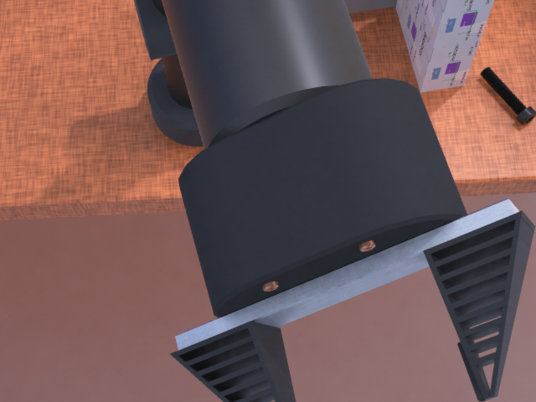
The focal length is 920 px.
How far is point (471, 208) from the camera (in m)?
1.38
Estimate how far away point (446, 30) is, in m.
0.68
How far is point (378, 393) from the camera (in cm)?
126.9
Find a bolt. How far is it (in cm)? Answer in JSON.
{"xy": [508, 97], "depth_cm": 74.8}
